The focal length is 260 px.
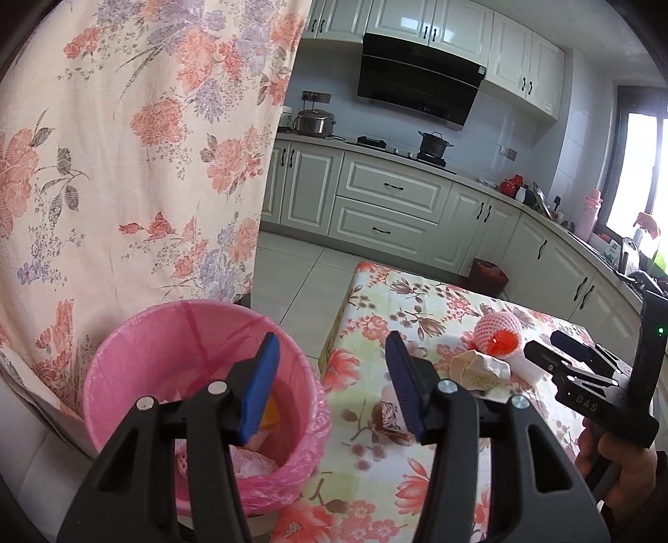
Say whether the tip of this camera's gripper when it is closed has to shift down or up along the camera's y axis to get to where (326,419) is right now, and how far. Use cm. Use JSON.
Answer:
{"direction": "down", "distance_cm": 8.8}

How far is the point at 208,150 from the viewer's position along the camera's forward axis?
14.93 inches

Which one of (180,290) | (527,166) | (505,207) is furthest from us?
(527,166)

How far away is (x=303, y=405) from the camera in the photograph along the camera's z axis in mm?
225

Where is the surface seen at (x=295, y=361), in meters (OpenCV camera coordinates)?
(-0.037, 0.088, 0.248)

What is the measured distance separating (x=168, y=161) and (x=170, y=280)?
196mm

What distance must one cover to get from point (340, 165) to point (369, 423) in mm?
1627

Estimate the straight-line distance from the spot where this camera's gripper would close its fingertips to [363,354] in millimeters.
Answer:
248

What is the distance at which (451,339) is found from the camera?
0.414 m

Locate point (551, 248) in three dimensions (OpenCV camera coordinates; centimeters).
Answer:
(124.8, -15.1, 106.7)

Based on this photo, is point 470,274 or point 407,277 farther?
point 470,274

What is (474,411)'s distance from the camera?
0.063 metres

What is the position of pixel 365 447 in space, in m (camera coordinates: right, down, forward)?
(0.037, 0.194, 0.240)

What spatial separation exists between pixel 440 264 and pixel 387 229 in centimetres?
48.2

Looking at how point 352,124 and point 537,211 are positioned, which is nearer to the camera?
point 537,211

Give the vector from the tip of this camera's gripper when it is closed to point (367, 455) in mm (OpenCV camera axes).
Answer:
(39, 164, 102)

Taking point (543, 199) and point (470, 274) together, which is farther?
point (470, 274)

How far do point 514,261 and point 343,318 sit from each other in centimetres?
163.6

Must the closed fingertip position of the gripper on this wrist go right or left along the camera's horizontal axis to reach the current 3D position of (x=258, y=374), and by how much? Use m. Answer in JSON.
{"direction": "left", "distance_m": 0.028}

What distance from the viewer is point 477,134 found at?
1.695 metres

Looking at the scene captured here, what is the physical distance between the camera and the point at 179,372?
0.307 metres

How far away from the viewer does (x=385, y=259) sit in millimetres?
1887

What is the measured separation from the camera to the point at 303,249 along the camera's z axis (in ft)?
6.160

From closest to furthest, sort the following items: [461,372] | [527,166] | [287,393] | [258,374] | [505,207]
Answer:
1. [258,374]
2. [287,393]
3. [461,372]
4. [505,207]
5. [527,166]

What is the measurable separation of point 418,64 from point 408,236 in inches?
52.24

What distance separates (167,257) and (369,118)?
205.4 cm

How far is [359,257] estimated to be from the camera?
191.4cm
